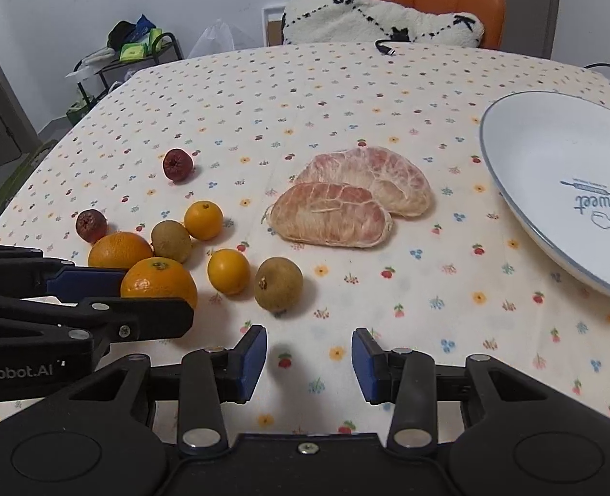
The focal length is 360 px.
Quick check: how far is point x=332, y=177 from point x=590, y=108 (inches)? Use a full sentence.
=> The straight-line distance between point x=332, y=177 and point x=590, y=108 is 9.5 in.
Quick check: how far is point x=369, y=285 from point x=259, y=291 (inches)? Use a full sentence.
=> The straight-line distance between point x=369, y=285 and point x=259, y=291 is 2.3 in.
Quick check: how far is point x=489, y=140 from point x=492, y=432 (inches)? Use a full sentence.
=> The straight-line distance between point x=489, y=140 and point x=492, y=432 is 7.9 in.
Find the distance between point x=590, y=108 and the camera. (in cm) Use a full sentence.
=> The depth of point x=590, y=108 is 22.0 cm.
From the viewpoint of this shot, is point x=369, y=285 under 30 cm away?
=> Yes
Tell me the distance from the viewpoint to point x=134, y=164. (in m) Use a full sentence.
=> The range from the camera to point x=134, y=164 is 0.308 m.
